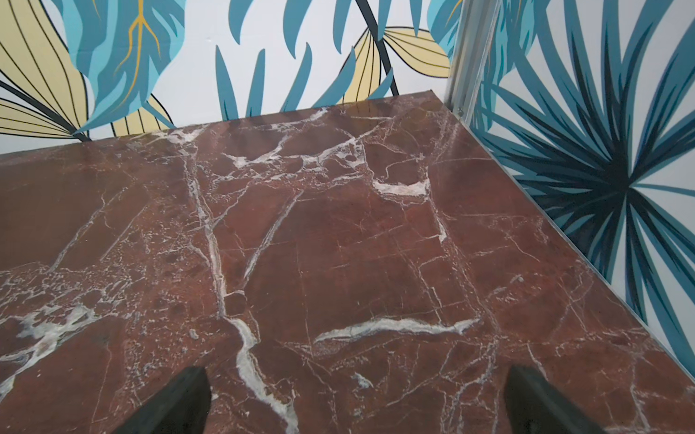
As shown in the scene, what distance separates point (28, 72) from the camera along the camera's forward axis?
35.9 centimetres

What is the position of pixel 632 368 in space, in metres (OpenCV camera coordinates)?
(0.209, 0.103, 0.229)

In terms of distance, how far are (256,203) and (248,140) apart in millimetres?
115

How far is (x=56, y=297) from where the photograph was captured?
0.903 ft

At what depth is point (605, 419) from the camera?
0.691 feet

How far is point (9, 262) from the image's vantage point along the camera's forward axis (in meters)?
0.298

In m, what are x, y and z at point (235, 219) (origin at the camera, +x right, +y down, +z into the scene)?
(-0.116, 0.002, 0.328)

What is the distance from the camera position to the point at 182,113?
430mm

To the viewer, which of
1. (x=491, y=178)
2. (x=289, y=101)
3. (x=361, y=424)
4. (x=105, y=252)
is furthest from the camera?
(x=289, y=101)

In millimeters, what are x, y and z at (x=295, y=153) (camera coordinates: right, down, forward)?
(-66, -76, 397)

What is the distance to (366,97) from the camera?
48.0 centimetres

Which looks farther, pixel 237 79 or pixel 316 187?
pixel 237 79

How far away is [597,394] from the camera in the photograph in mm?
219

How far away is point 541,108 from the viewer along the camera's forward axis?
36.6cm

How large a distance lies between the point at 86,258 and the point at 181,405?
29.4 centimetres

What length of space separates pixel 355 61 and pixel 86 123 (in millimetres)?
361

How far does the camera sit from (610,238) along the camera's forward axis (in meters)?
0.317

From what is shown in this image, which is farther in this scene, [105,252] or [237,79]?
[237,79]

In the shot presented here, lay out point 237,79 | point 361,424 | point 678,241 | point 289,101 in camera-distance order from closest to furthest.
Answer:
1. point 361,424
2. point 678,241
3. point 237,79
4. point 289,101

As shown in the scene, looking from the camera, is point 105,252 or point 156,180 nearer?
point 105,252

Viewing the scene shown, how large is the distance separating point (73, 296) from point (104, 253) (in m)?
0.042

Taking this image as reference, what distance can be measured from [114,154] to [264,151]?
188 millimetres

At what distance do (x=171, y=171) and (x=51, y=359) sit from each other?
203 mm
